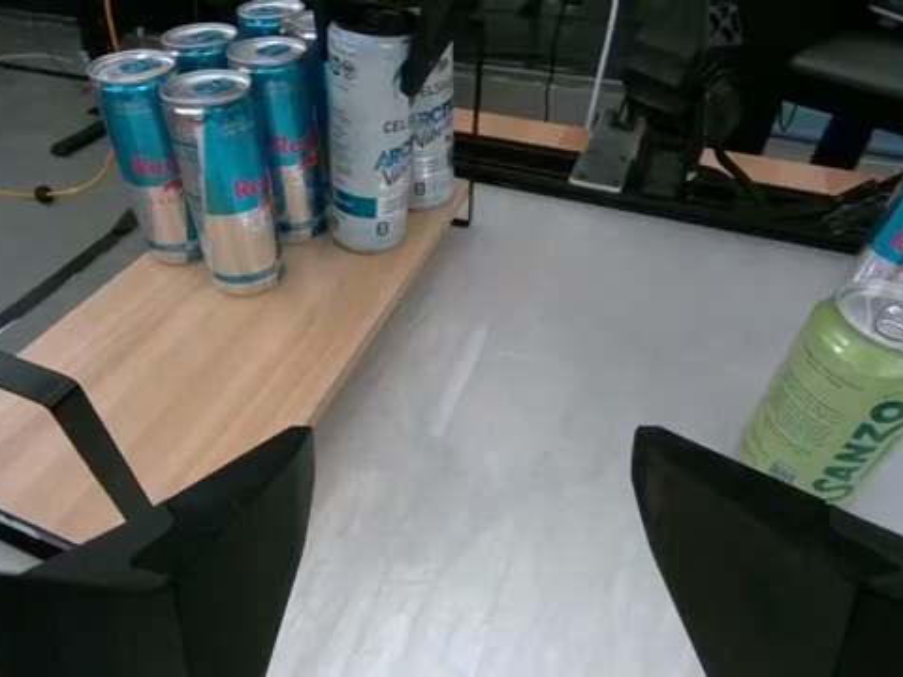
Query: Give the end-effector-frame move to the white can at (364, 49), all three parts. Report lengths in millimetres. Just the number. Use signs: + is left and up and forward.
Result: [+40, +96, +289]
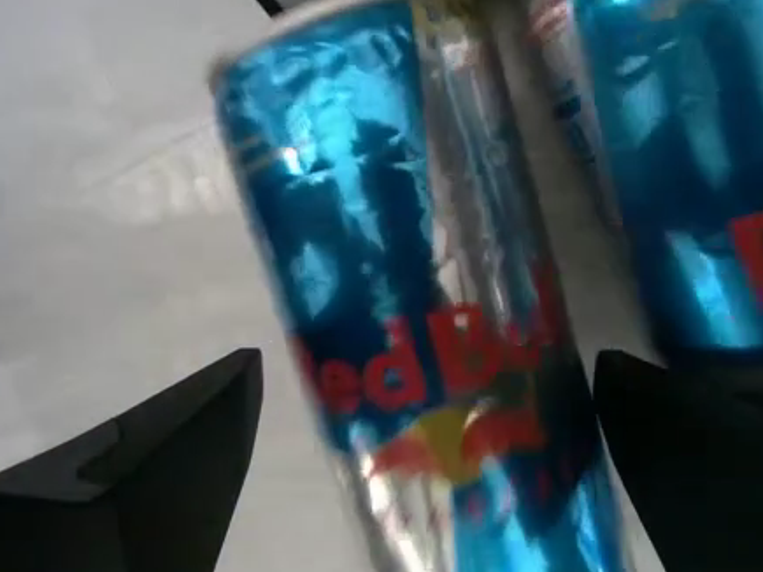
Query: Give the end-effector-frame move to the blue-silver Red Bull can at (758, 46), all three parts. Report lengths in millimetres. Just the number. Positive means left and up and forward.
Result: [-32, +58, -30]
